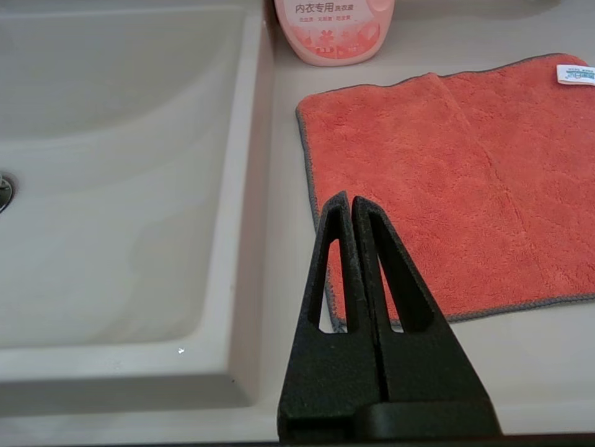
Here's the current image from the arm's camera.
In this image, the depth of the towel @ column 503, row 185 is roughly 28 centimetres.
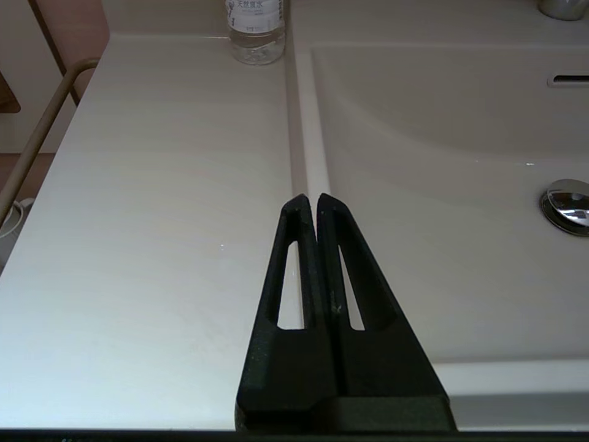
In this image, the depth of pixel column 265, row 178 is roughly 37 centimetres.
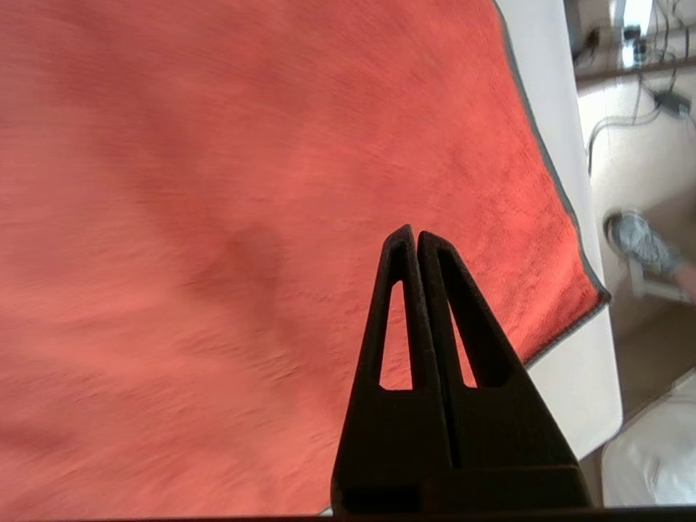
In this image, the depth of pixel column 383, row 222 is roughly 18 centimetres.
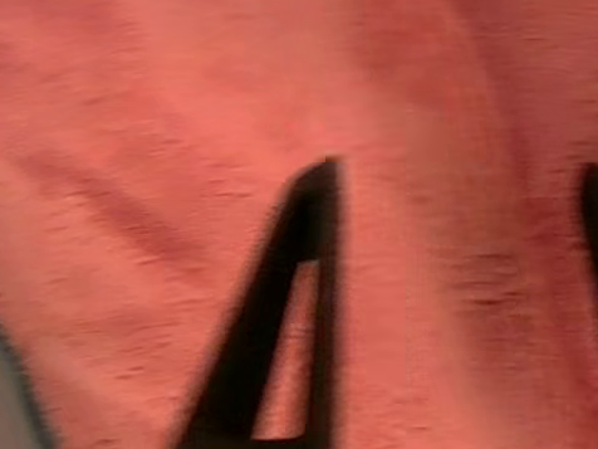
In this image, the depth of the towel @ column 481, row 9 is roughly 13 centimetres.
